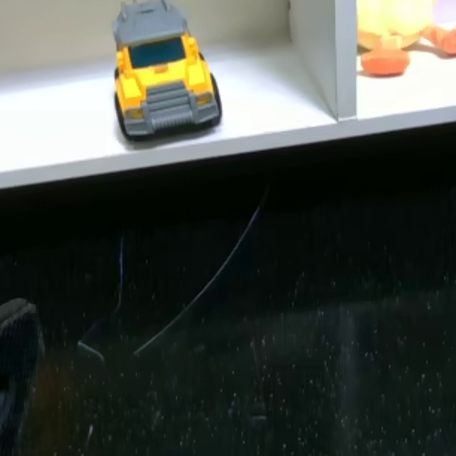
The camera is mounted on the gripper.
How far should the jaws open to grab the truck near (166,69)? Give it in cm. 5.5 centimetres.
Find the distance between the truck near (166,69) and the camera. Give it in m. 0.289 metres.
